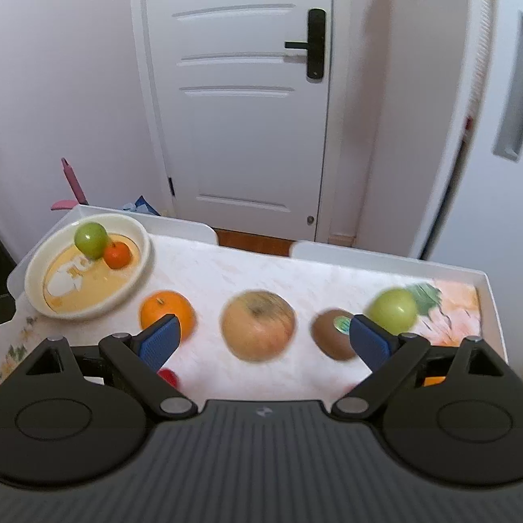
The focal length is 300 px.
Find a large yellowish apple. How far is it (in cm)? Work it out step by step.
Position in the image: (258, 325)
Opposite edges: (221, 327), (295, 324)
Apparent size = √((295 − 221)² + (327 − 324)²) = 74 px
True size ≈ 7.1 cm
Depth = focal length × true size ÷ apparent size = 300 × 7.1 ÷ 74 = 28.8 cm
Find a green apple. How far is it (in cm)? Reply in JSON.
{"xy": [91, 240], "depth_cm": 37.8}
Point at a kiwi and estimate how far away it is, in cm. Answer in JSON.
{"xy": [329, 334], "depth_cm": 28.8}
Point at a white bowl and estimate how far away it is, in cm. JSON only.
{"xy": [33, 281], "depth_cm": 34.4}
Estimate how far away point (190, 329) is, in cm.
30.9
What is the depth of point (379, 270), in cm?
37.6
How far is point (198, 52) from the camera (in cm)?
101.3
